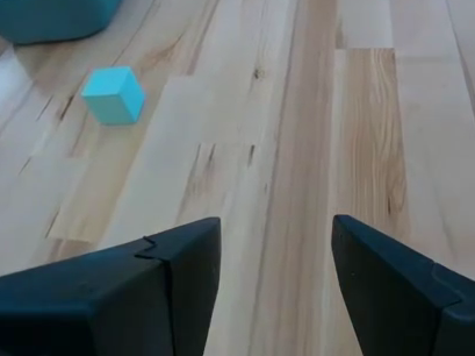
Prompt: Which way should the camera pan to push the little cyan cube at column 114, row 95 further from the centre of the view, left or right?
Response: right

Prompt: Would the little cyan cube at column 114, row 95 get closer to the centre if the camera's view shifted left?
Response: yes

